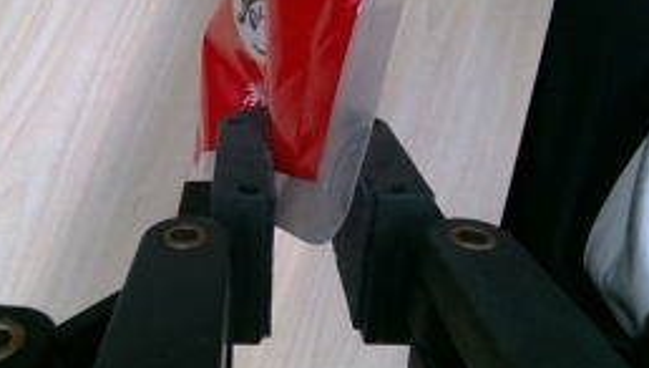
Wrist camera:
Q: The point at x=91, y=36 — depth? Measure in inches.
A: 11.0 inches
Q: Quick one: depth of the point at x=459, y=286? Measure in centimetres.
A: 6.9 centimetres
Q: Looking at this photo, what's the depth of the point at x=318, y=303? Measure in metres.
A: 0.273 metres
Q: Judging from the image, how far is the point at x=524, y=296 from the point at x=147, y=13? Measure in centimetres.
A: 27.2 centimetres
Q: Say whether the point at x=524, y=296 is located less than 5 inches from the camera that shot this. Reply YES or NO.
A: YES
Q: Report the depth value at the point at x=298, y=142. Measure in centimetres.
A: 9.5 centimetres
